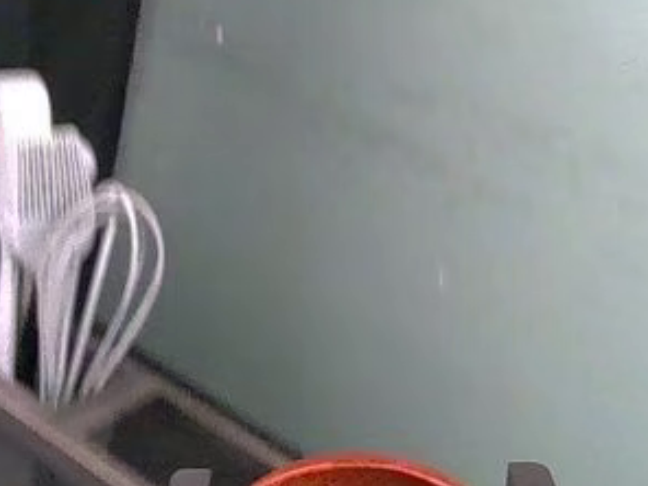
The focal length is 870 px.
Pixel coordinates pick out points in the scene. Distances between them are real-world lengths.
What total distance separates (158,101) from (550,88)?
17.41 inches

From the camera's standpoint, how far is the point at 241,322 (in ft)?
3.21

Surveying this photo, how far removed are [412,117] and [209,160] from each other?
0.820 feet

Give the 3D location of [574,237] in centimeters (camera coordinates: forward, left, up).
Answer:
(77.2, -22.2, 0.6)

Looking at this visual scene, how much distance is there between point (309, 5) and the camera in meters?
0.85

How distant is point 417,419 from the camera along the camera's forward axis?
2.932ft

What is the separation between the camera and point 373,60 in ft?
2.71

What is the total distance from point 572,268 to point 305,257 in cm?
27.8

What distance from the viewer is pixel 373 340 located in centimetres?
89.7

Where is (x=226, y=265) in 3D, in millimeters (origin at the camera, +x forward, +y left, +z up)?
(971, 109, -25)

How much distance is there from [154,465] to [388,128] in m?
0.57

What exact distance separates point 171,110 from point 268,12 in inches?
6.67

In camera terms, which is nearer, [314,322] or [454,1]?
[454,1]

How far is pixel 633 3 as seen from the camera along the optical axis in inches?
27.59

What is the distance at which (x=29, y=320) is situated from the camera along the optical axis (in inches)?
13.95

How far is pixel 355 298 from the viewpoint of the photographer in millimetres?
896

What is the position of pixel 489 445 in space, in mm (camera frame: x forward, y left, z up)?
(860, -161, -196)

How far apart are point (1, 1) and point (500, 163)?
53.6cm

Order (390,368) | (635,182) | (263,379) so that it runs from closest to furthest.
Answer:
(635,182) → (390,368) → (263,379)

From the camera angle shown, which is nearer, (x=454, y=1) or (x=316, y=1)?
(x=454, y=1)

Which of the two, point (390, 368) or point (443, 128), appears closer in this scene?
point (443, 128)

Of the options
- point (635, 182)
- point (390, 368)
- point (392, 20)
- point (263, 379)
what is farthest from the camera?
point (263, 379)

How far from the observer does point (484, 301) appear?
82.7 cm
